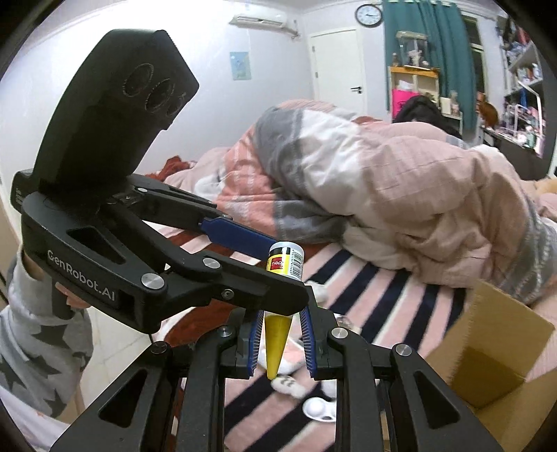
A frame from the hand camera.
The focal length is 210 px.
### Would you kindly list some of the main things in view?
Black gripper, bedding, open box, clock, door, curtain

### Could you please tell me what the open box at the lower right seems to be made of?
It seems to be made of cardboard.

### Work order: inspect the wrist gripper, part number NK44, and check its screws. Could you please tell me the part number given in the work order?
Part number NK44

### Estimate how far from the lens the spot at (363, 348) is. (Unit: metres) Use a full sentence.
Along the camera's viewing axis, the spot at (363, 348) is 0.068 m out.

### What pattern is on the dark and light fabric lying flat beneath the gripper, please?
Striped

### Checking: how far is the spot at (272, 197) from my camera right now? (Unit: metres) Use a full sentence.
In this image, the depth of the spot at (272, 197) is roughly 0.539 m.

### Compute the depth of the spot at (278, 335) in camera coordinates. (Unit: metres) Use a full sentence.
The distance from the camera to the spot at (278, 335) is 0.108 m.

